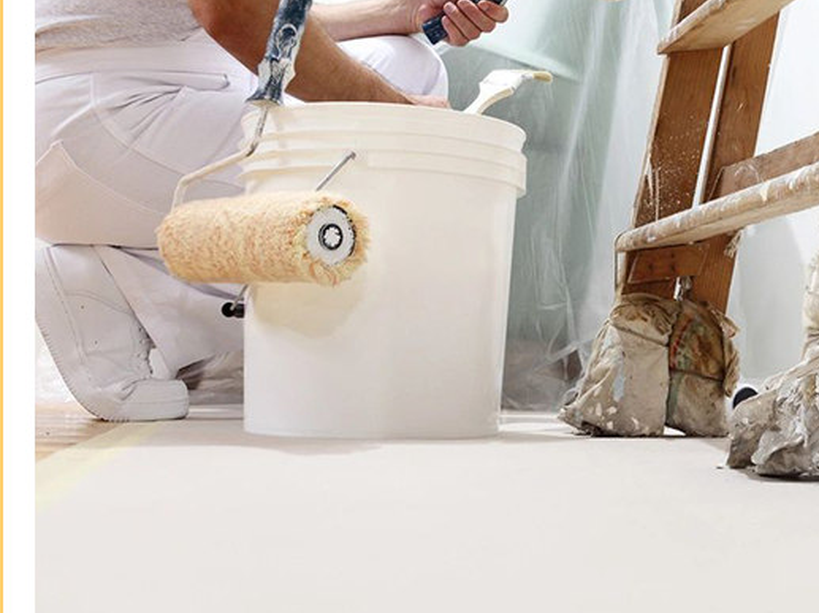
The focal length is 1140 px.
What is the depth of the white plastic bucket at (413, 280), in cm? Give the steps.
Edges: (383, 104), (383, 439)
Physical span ≈ 34.7 cm
Apparent span = 439 - 104 = 335 px
Distance = focal length * physical span / apparent span = 1140 * 34.7 / 335 = 118.1 cm
